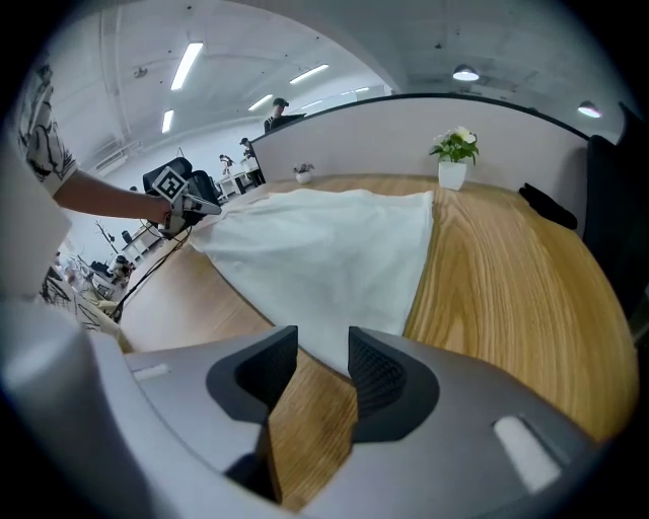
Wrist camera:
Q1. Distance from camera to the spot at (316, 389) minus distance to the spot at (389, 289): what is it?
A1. -0.05 m

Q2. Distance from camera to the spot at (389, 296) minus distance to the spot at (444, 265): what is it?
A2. -0.02 m

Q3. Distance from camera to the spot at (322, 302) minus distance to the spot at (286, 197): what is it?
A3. -0.29 m

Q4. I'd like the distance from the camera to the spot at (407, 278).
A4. 0.14 m

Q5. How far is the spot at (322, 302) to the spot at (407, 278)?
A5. 0.09 m

